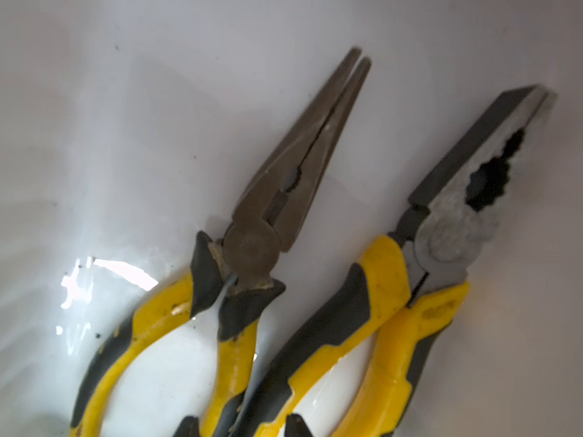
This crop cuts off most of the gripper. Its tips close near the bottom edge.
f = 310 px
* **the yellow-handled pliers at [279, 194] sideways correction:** Right by 1 cm
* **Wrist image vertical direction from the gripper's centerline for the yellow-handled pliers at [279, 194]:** Up
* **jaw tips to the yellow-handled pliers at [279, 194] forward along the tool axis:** 3 cm
